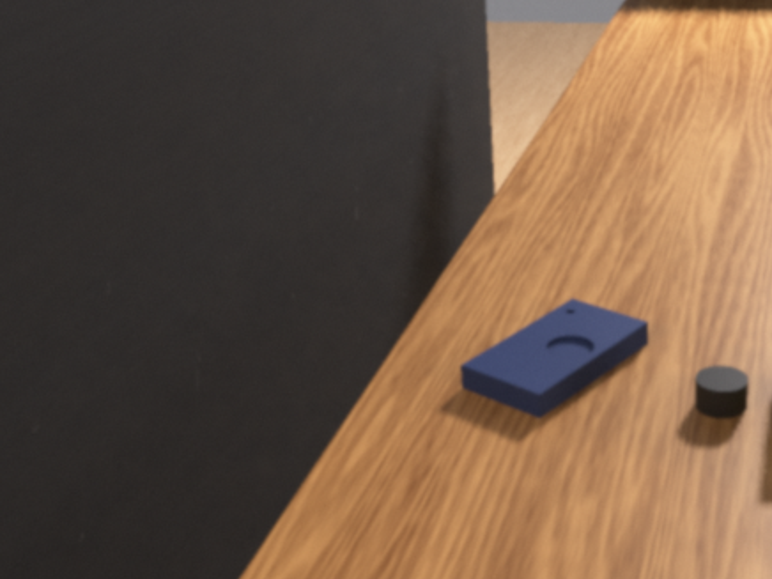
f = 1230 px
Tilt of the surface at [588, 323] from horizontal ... 0°
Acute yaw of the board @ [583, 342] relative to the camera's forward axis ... 47°
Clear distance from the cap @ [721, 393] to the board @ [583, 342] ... 6.1 centimeters
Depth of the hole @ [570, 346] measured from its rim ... 0.3 centimeters
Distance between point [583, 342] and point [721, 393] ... 10.4 centimeters
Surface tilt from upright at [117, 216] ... 0°
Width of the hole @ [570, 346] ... 2.9 centimeters
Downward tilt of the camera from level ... 25°
